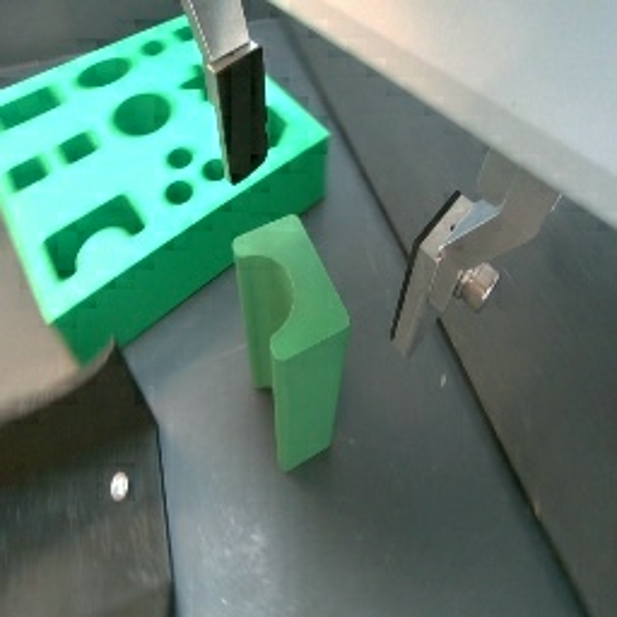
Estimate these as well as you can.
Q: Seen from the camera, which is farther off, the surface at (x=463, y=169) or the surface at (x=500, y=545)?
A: the surface at (x=463, y=169)
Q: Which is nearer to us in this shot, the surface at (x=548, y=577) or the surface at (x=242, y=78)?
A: the surface at (x=242, y=78)
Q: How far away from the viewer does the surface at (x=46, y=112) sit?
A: 13.9 inches
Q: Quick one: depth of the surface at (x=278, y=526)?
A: 8.6 inches
